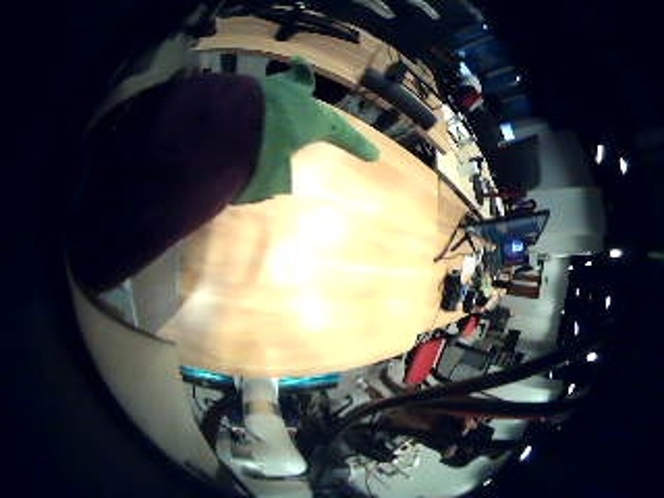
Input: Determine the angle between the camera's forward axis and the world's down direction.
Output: approx. 23°
